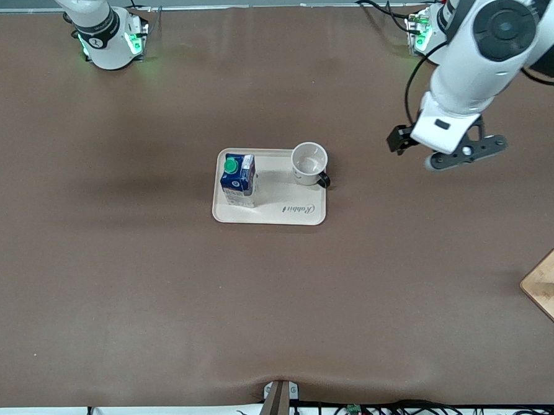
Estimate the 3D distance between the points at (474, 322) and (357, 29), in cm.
93.0
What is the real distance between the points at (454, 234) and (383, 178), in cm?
23.5
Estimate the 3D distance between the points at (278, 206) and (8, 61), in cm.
98.8
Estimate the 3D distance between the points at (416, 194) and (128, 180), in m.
0.801
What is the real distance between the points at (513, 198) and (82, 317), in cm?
117.2
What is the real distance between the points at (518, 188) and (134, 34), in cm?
122.6
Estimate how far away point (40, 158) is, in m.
1.180
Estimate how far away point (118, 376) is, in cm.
97.3
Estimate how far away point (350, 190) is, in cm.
113.1
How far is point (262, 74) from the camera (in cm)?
124.5
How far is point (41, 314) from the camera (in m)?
1.028
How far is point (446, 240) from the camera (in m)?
1.074
